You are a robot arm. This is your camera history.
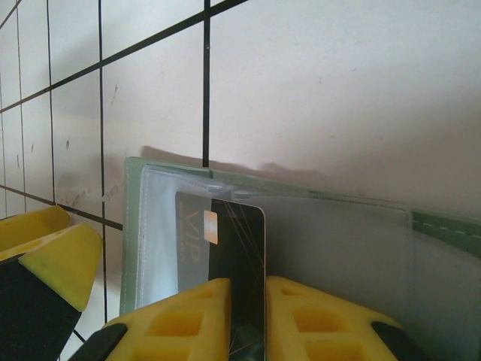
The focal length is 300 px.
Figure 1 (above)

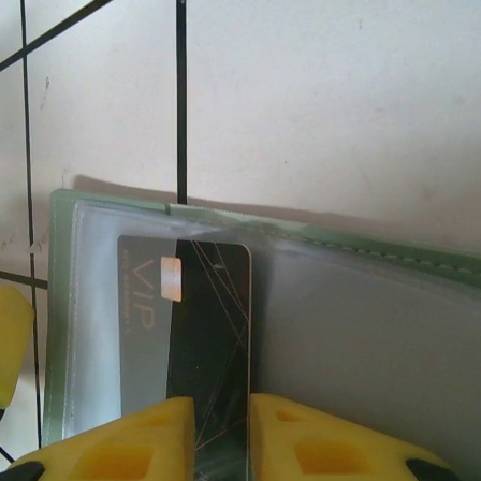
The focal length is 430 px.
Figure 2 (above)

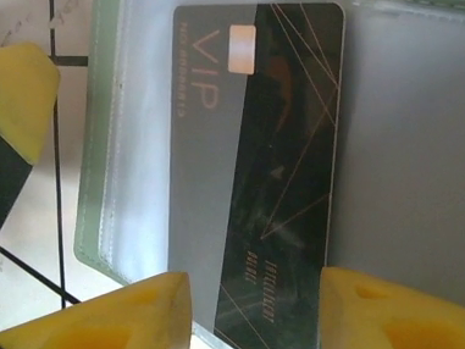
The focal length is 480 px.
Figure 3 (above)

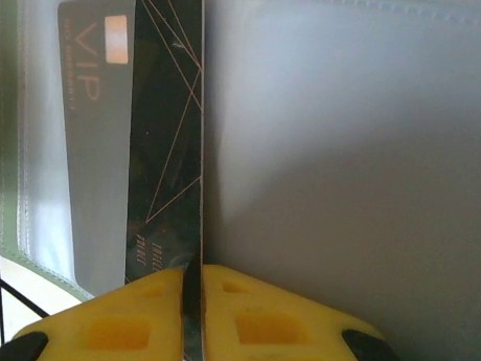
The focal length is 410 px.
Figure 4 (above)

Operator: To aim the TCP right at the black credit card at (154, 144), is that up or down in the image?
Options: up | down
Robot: up
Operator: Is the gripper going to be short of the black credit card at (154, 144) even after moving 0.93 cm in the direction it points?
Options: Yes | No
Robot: Yes
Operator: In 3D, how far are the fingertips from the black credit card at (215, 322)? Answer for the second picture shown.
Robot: 2.3 cm
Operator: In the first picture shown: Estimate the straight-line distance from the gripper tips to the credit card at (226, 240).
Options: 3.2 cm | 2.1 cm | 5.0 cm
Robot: 2.1 cm
